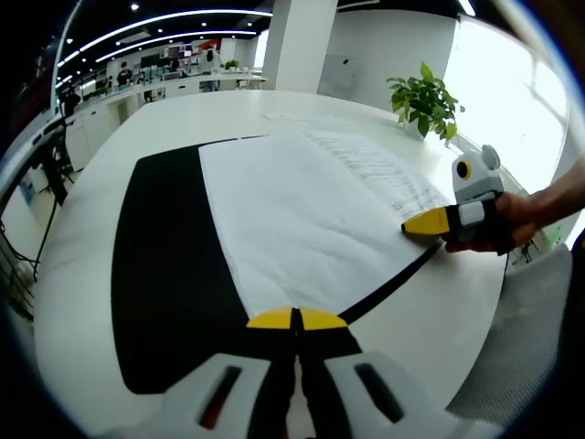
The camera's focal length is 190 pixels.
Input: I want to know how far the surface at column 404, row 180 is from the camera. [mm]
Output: 285 millimeters
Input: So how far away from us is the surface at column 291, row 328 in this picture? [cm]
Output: 8.3 centimeters
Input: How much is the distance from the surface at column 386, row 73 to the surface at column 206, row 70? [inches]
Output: 135.8 inches
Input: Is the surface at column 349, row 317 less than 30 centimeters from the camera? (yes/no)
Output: yes
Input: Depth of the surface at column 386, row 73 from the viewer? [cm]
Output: 191.2 centimeters
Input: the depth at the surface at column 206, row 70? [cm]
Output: 281.2 centimeters
